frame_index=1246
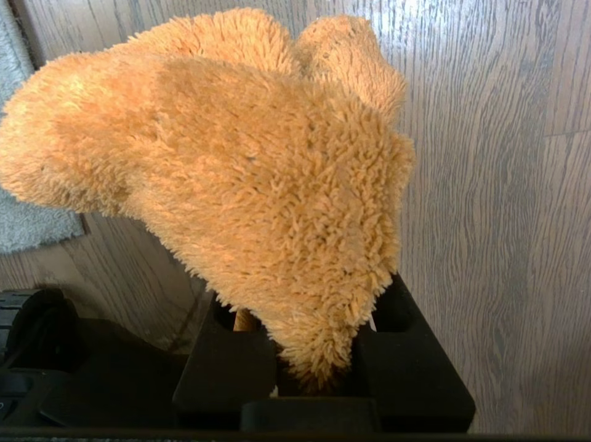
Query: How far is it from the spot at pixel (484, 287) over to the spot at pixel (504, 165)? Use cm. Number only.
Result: 16.8
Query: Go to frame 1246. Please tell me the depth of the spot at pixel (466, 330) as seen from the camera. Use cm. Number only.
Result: 56.8
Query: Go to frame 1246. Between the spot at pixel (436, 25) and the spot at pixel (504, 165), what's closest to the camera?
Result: spot at pixel (436, 25)
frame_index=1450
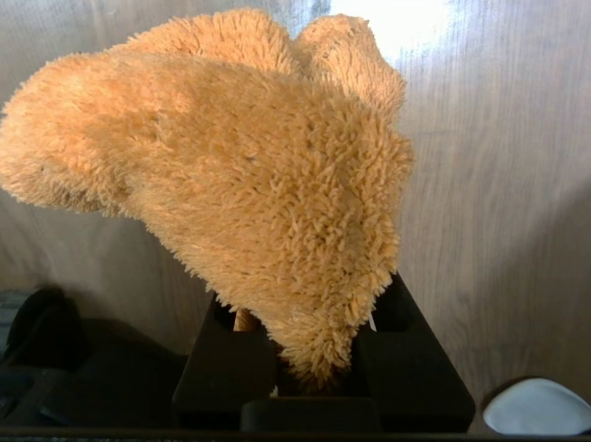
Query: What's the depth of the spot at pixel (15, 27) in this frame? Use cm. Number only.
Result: 38.7
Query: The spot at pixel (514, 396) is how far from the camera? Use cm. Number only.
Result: 55.3
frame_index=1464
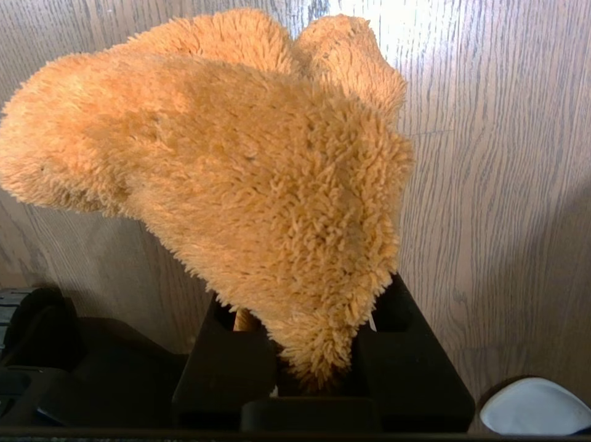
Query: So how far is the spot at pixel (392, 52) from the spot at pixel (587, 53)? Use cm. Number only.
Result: 18.9
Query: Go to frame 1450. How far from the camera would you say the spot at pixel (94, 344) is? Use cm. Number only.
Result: 54.8
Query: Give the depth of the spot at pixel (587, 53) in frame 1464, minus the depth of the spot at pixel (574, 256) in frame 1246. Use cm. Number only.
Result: -13.0
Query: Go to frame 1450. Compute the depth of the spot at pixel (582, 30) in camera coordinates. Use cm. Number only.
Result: 39.5
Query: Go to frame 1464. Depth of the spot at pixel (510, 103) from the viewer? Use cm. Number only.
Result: 42.0
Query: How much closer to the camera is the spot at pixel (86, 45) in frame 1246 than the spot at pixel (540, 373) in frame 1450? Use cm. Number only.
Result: 16.6
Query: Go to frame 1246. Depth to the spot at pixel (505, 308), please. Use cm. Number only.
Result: 55.8
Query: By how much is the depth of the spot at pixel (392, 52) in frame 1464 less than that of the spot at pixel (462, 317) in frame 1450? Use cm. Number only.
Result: 12.3
